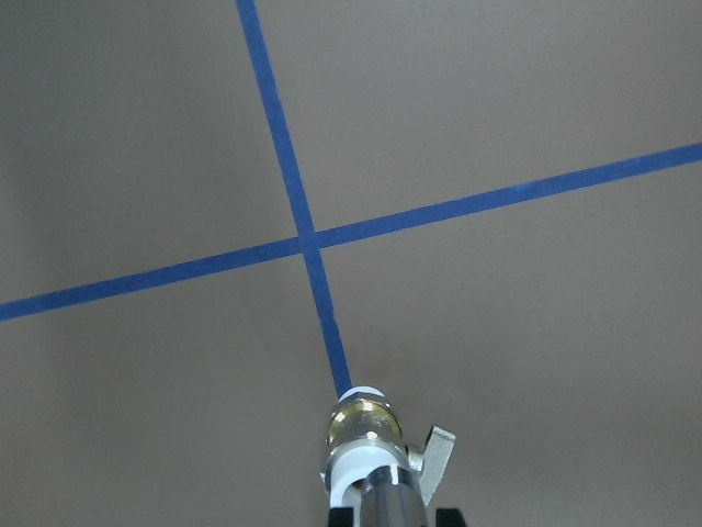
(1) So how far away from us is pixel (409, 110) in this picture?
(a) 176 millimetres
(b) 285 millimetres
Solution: b
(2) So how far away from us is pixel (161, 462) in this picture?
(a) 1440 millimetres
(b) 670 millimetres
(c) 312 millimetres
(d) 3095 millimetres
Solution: c
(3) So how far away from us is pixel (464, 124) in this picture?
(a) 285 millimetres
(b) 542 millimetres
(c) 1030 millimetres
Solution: a
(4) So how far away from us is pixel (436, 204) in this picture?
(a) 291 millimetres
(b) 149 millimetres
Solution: a
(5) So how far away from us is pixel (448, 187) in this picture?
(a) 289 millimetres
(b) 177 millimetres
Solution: a
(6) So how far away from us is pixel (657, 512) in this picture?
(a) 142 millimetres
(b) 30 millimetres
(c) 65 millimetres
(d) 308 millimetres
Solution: d
